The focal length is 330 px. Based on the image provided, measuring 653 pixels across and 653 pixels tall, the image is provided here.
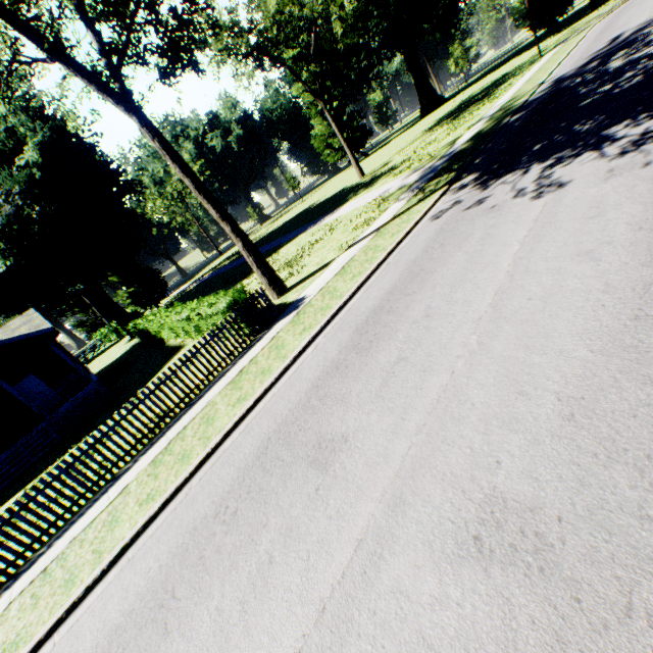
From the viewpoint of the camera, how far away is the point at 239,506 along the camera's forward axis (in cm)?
525

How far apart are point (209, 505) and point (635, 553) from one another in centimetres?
562

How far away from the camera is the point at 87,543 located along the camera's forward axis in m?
6.76

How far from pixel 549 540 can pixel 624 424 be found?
1.35 metres

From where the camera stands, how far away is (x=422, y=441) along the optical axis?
14.0 feet

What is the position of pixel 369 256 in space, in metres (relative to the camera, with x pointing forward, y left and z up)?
(11.52, -1.53, 2.47)

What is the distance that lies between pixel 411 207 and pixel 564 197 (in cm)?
691

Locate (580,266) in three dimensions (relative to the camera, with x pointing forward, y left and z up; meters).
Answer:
(5.23, -4.06, 0.96)

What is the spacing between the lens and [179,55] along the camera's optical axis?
12.4 meters

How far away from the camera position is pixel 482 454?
3.69m

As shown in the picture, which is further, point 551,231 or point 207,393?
point 207,393

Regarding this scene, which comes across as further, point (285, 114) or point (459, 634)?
point (285, 114)

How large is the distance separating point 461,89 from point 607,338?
82713 millimetres

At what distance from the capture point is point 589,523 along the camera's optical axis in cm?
271

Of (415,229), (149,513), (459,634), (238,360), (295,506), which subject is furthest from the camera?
(415,229)

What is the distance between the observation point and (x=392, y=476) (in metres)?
4.11

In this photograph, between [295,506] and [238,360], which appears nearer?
[295,506]

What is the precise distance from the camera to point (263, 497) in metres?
5.10

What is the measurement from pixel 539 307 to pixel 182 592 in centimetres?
662

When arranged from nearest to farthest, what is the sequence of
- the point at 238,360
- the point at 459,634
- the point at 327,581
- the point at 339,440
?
the point at 459,634
the point at 327,581
the point at 339,440
the point at 238,360

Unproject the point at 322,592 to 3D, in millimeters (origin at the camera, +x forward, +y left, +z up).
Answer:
(3473, 38, -2827)

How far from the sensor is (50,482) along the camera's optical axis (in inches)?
319

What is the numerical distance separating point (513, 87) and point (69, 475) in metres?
35.3
